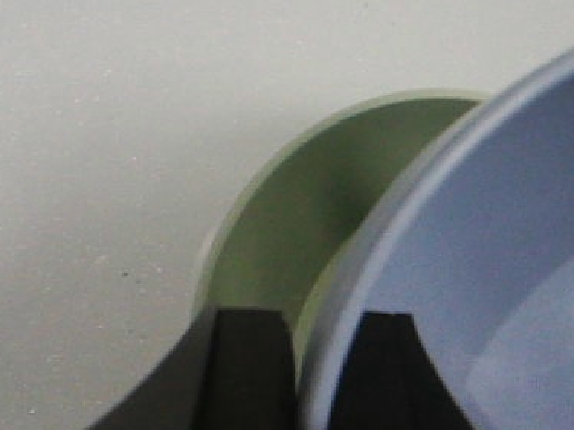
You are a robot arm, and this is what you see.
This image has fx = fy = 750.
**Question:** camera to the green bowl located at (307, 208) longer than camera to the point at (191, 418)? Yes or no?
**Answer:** Yes.

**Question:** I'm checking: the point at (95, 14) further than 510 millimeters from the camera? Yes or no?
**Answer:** No.

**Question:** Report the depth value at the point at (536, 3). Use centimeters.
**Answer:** About 26.7 centimeters.

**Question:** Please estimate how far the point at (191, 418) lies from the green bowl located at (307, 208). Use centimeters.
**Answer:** About 12.4 centimeters.

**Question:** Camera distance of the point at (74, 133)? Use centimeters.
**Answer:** About 24.0 centimeters.

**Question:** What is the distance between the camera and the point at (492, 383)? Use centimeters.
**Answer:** About 16.2 centimeters.

